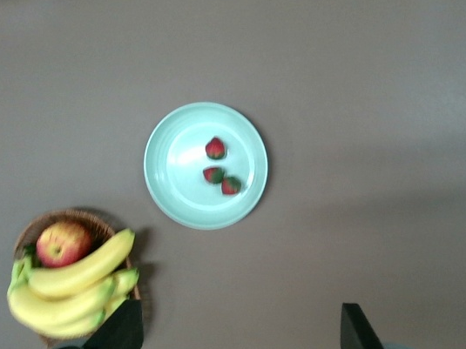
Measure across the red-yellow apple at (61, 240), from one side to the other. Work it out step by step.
Actual size: about 6.8 cm
Edge pixels: (52, 225), (74, 262)
Apparent size = sqrt((74 - 52)^2 + (262 - 225)^2) = 43 px
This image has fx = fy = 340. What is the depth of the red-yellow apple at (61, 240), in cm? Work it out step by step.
Depth = focal length * actual size / apparent size = 340 * 6.8 / 43 = 53.8 cm
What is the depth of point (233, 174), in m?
0.551
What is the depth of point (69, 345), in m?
0.110
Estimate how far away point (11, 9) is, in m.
0.544
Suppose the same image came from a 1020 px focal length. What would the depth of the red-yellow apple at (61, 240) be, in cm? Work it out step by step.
Depth = focal length * actual size / apparent size = 1020 * 6.8 / 43 = 161.3 cm
